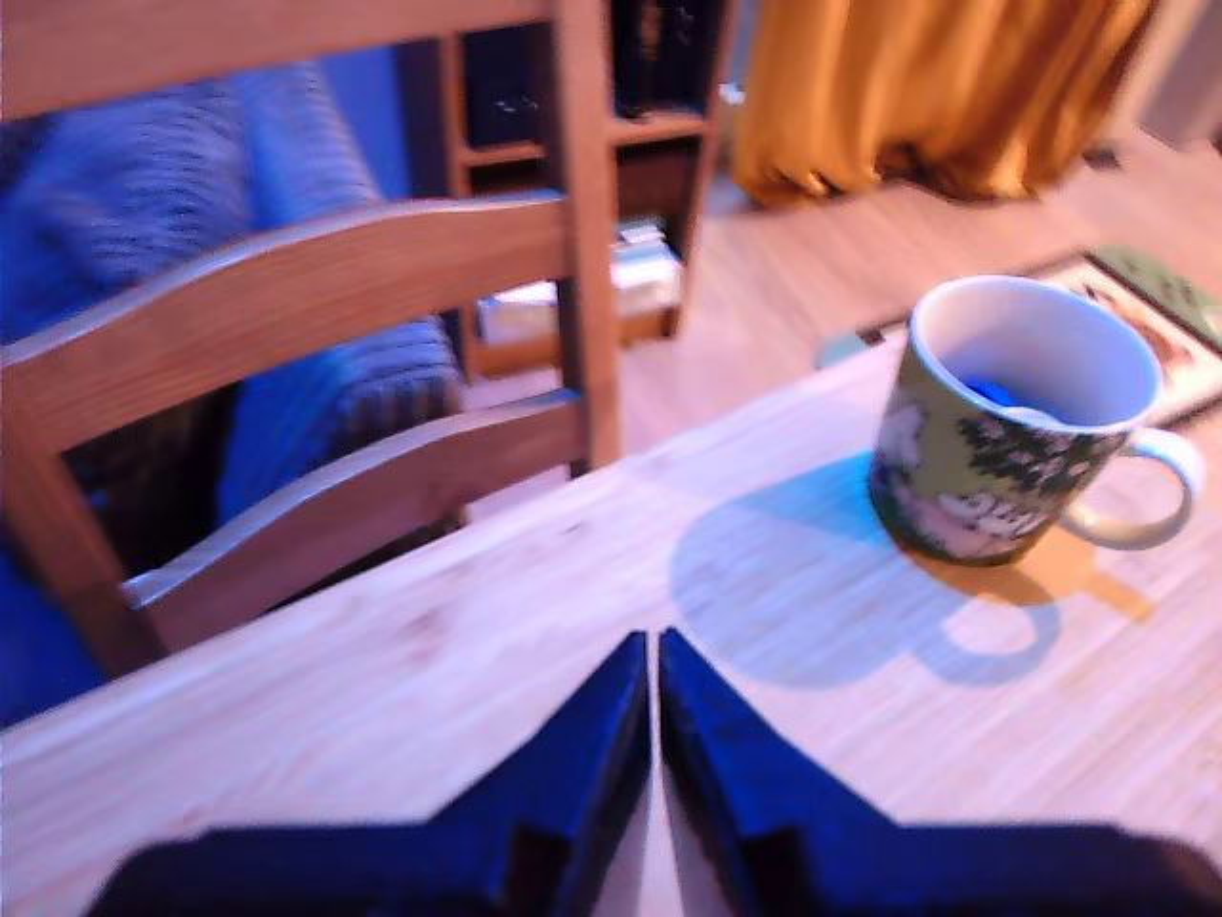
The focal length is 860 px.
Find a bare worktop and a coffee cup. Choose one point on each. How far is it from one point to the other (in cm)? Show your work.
Bare worktop: pixel (480, 652), depth ≈ 29.1 cm
Coffee cup: pixel (1012, 430), depth ≈ 27.4 cm
Offset in the image plane ≈ 18.7 cm
Depth offset = 29.1 − 27.4 = 1.7 cm
Straight-line distance = √(offset in the image plane² + depth offset²) = √(18.7² + 1.7²) = 18.8 cm
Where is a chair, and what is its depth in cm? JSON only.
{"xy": [327, 344], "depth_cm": 43.5}
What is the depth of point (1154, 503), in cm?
36.4
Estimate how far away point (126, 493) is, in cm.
61.4
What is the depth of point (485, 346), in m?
1.380
